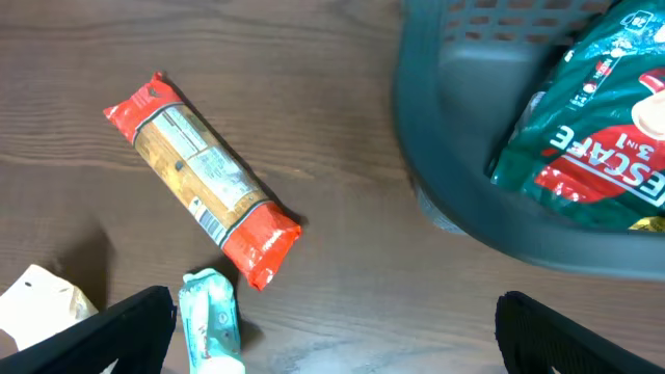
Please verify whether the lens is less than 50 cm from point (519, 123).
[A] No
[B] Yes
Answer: [B]
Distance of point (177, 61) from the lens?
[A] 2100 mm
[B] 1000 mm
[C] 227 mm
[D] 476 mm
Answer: [D]
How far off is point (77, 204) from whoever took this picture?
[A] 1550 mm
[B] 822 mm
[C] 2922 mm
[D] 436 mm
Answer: [D]
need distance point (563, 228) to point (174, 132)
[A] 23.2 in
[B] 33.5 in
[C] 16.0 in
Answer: [C]
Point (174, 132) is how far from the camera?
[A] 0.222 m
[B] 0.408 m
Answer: [B]
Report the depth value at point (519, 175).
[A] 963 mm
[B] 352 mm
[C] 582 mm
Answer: [B]
